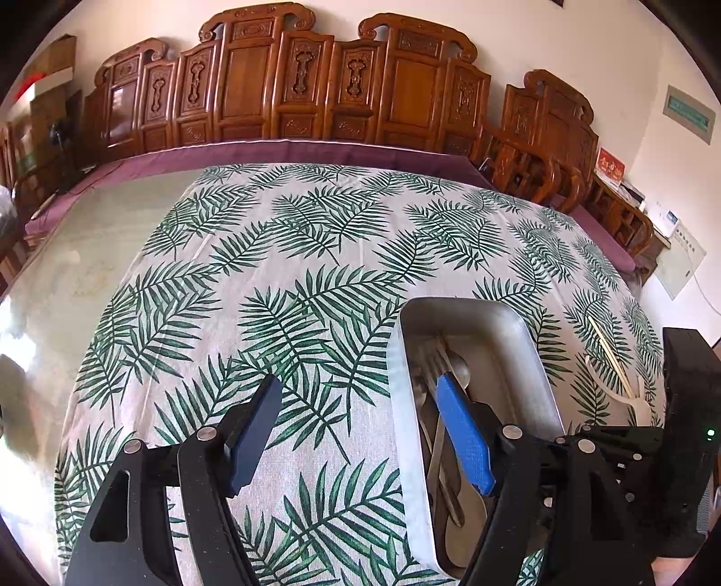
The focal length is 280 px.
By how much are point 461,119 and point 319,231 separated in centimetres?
107.1

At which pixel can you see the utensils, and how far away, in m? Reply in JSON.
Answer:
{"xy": [444, 361], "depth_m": 0.243}

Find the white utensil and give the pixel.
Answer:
(641, 412)

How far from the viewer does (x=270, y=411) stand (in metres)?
0.101

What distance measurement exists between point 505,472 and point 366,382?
0.552ft

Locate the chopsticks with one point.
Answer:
(611, 356)

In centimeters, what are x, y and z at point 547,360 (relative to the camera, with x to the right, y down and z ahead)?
(21.6, 6.2, 26.3)

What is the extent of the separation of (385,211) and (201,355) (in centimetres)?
32.6

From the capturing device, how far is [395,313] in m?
0.278

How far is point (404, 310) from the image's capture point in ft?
0.700

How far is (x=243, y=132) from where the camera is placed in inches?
36.79

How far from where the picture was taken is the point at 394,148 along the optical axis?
3.222 ft

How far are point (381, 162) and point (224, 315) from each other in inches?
32.23

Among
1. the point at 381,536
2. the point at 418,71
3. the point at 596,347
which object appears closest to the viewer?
the point at 381,536

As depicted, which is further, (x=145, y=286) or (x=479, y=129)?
(x=479, y=129)

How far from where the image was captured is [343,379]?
224mm

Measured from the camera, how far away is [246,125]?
916mm

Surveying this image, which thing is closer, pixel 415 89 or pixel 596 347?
pixel 596 347

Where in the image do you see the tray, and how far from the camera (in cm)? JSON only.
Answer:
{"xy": [503, 357], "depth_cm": 24.4}

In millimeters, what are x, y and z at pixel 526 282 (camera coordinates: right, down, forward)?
(242, -35, 350)

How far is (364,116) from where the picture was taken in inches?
37.39
